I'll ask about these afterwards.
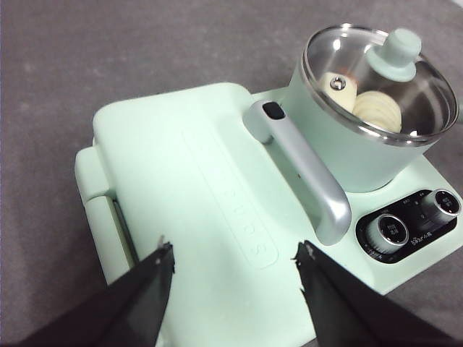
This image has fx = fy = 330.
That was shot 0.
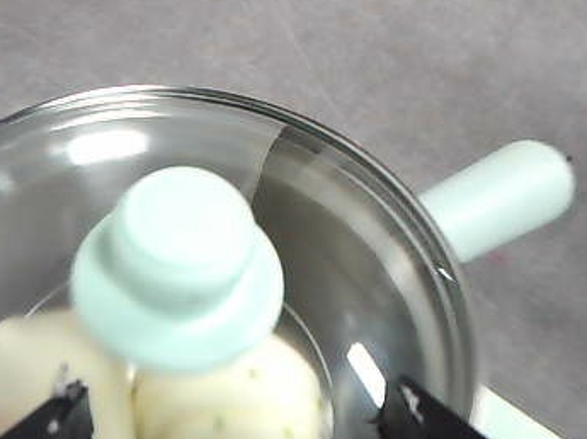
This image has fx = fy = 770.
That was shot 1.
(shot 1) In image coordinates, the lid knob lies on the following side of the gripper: left.
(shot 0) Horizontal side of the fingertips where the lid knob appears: right
